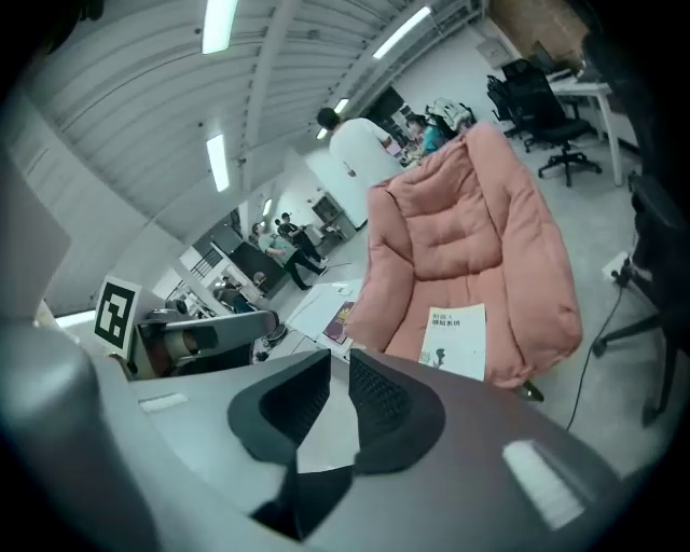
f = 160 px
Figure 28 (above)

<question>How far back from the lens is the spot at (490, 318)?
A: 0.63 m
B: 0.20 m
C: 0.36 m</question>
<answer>C: 0.36 m</answer>
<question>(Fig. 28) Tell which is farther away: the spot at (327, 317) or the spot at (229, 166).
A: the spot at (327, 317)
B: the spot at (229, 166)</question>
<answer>B: the spot at (229, 166)</answer>
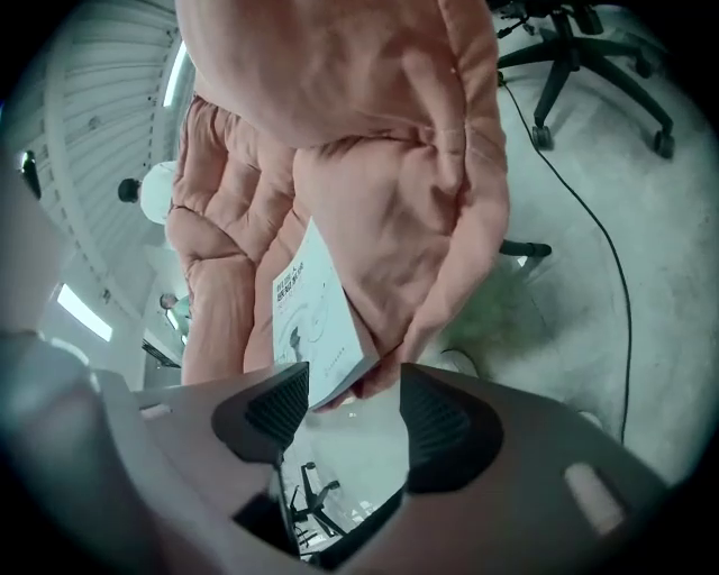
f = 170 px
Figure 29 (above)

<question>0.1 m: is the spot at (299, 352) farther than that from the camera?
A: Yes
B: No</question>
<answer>A: Yes</answer>
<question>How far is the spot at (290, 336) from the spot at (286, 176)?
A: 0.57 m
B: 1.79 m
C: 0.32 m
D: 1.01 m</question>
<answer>C: 0.32 m</answer>
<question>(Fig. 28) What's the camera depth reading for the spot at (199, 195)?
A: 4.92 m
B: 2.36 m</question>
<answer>B: 2.36 m</answer>
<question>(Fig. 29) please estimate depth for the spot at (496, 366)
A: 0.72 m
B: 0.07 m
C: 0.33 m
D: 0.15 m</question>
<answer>C: 0.33 m</answer>
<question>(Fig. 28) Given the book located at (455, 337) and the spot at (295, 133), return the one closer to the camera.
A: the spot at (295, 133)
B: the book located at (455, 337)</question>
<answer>B: the book located at (455, 337)</answer>
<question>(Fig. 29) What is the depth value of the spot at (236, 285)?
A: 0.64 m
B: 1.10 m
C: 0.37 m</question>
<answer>C: 0.37 m</answer>
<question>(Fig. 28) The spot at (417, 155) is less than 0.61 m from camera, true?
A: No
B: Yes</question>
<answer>A: No</answer>
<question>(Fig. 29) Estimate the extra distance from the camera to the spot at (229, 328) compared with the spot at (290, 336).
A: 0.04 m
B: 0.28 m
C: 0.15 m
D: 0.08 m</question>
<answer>D: 0.08 m</answer>
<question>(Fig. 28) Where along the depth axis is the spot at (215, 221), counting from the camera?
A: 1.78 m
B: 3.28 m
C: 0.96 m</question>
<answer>B: 3.28 m</answer>
